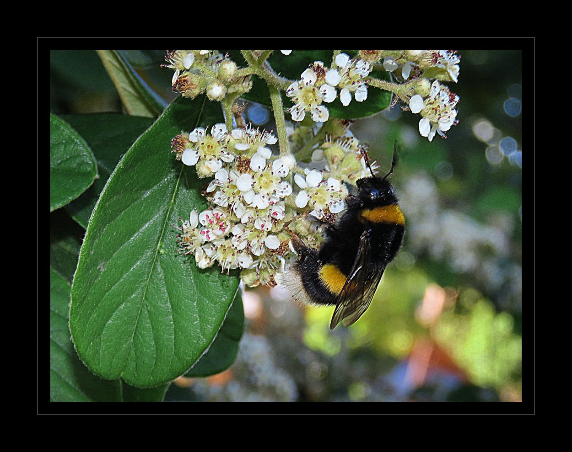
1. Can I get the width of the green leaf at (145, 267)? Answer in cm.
2.1 centimeters
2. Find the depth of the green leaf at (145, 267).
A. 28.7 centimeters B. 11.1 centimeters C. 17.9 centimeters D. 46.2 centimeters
B
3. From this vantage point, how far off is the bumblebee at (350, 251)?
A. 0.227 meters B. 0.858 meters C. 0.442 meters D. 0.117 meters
D
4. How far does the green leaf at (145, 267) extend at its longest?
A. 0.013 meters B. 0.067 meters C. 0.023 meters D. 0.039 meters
D
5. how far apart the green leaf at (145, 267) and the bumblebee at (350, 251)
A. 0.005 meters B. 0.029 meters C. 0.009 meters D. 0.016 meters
B
